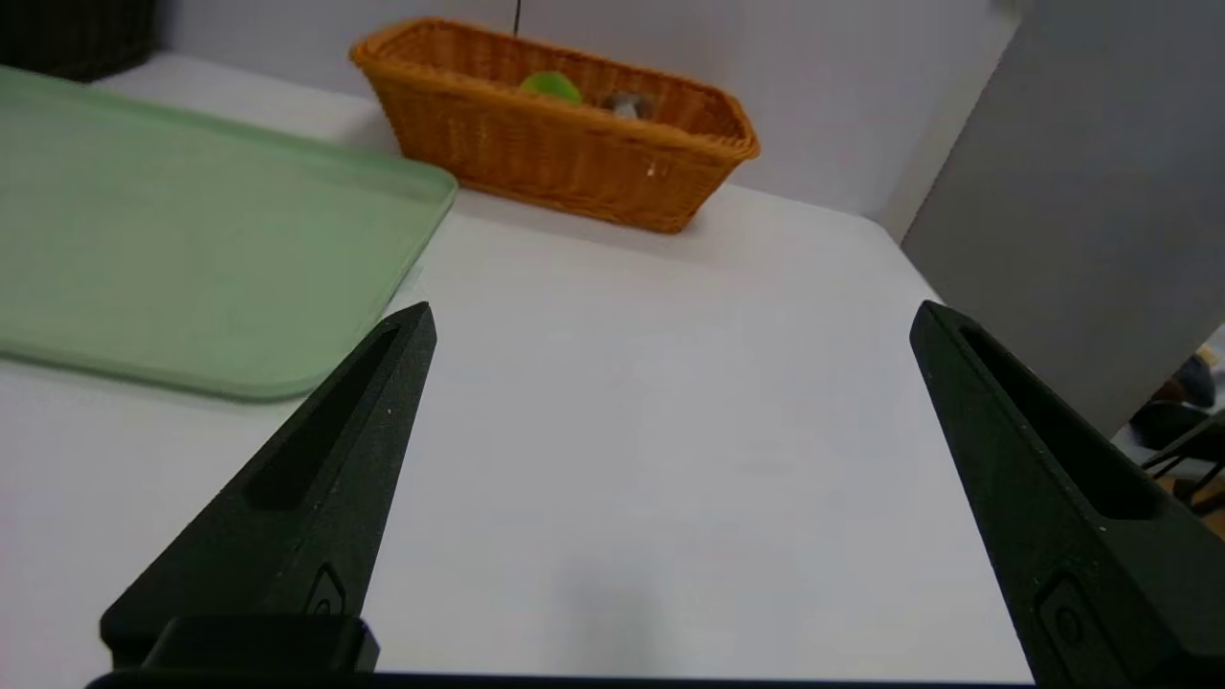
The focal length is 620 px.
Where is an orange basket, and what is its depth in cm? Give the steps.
Pixel: (566, 152)
Edges: (371, 83), (732, 169)
Size in the image = sqrt((732 - 371)**2 + (169 - 83)**2) = 371 px
Actual size ~ 25.3 cm
Distance from the camera = focal length * actual size / size in the image = 620 * 25.3 / 371 = 42.3 cm
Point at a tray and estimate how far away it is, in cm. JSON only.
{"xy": [190, 249], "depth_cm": 33.5}
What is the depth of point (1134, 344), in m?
0.750
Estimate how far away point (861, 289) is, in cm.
49.7
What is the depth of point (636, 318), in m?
0.383
